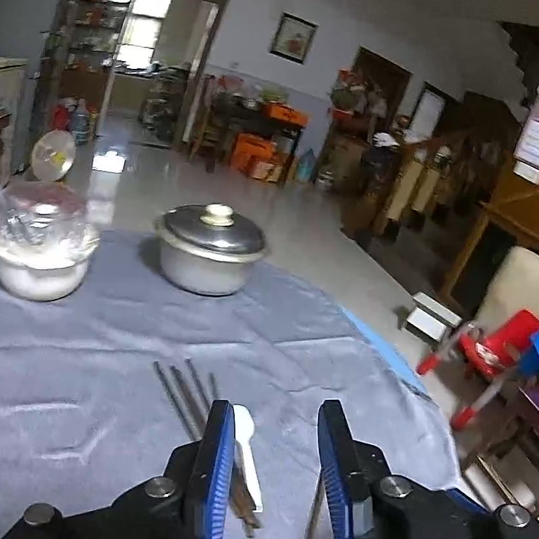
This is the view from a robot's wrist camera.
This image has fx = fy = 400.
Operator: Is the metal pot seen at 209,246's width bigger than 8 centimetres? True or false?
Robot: True
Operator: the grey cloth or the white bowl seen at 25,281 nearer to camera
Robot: The grey cloth
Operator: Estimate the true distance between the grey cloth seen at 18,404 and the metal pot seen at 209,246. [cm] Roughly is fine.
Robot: Approx. 40 centimetres
